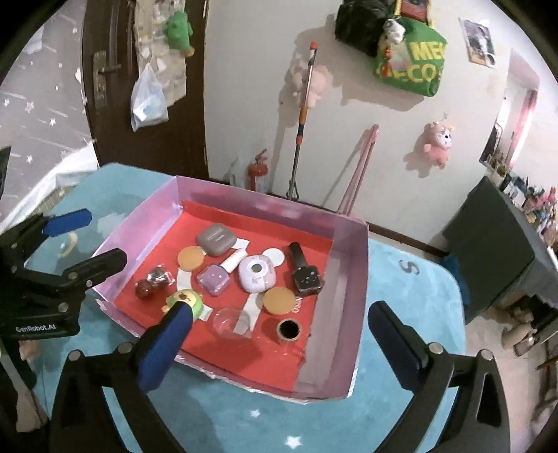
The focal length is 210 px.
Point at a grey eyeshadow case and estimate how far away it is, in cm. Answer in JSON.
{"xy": [216, 239], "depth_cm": 29.4}
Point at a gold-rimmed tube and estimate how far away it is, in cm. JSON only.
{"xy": [288, 329], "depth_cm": 21.5}
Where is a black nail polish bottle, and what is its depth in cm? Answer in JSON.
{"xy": [304, 270], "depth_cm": 26.8}
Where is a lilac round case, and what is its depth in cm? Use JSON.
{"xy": [257, 273], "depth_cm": 25.9}
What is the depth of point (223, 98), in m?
1.079
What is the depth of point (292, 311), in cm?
25.2
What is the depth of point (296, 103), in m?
0.904
